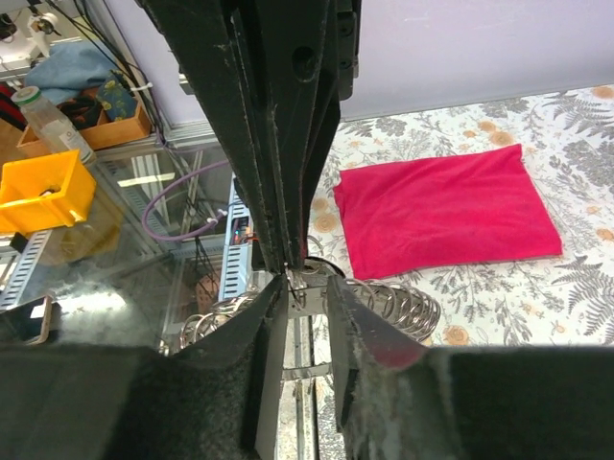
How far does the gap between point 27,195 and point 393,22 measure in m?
0.77

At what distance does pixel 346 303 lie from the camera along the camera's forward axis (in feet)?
0.36

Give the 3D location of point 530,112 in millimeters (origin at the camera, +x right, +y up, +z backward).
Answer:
(410, 228, -694)

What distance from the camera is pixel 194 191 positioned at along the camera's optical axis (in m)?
0.70

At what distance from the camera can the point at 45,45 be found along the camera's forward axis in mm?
1089

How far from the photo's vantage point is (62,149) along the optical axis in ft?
2.36

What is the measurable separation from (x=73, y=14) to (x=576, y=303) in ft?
2.84

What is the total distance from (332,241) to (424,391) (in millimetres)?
547

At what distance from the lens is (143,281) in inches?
23.01

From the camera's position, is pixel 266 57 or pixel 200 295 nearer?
pixel 266 57

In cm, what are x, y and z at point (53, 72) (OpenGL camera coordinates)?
(-59.0, 37.2, -85.2)

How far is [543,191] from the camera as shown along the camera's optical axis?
0.58m

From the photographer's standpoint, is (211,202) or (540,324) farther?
(211,202)

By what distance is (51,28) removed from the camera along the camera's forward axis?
3.497 feet

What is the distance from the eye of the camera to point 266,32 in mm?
102

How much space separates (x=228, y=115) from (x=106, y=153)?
81.2 centimetres

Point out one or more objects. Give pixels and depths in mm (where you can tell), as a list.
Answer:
- magenta cloth [446,206]: 570 mm
- yellow bin [38,192]

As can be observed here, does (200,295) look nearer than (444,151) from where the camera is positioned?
Yes
